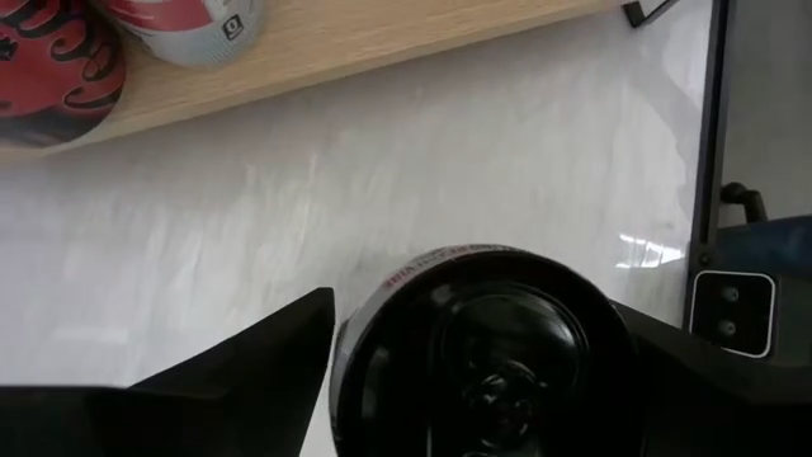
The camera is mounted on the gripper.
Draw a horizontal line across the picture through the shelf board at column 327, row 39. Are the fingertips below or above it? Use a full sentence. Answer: In the picture, the fingertips are below the shelf board at column 327, row 39.
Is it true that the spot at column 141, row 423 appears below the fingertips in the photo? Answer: Yes.
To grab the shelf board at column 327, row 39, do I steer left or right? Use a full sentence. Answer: To center on the shelf board at column 327, row 39, the arm must translate left.
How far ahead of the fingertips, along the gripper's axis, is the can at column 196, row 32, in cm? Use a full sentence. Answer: The forward distance from the fingertips along the gripper's axis to the can at column 196, row 32 is 6.4 cm.
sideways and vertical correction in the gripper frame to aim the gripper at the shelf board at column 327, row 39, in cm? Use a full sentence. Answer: The alignment correction needed for the shelf board at column 327, row 39 in the gripper's frame is 4.7 cm left and 7.4 cm up.
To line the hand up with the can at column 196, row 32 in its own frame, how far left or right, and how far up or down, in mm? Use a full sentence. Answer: The in-plane displacement from the gripper axis to the can at column 196, row 32 amounts to 87 mm left and 73 mm up.
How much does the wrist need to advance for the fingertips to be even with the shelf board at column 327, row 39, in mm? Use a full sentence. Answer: Along the gripper's pointing direction, the shelf board at column 327, row 39 lies ahead of the fingertips by 102 mm.
